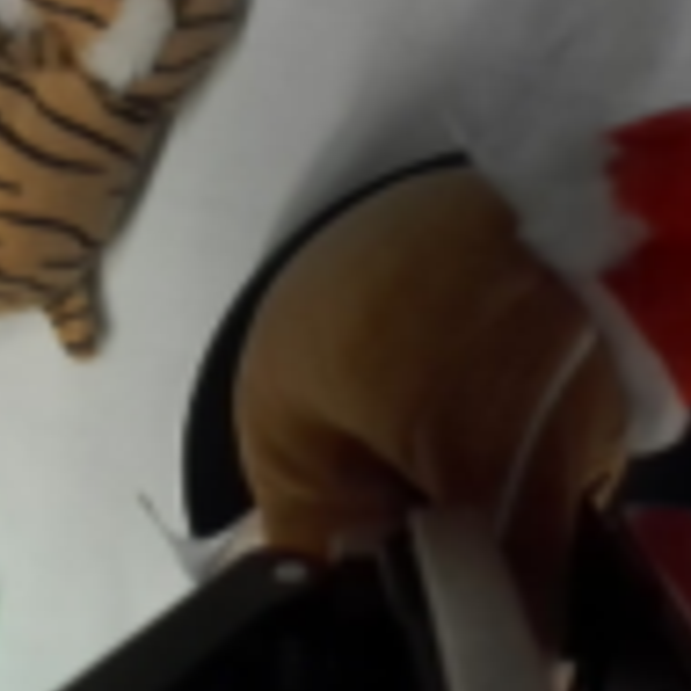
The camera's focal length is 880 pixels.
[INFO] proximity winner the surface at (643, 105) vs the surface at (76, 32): the surface at (76, 32)
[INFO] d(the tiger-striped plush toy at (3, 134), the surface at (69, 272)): 44 mm
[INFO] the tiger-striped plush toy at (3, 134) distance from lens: 214 mm
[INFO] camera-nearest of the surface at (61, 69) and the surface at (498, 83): the surface at (61, 69)
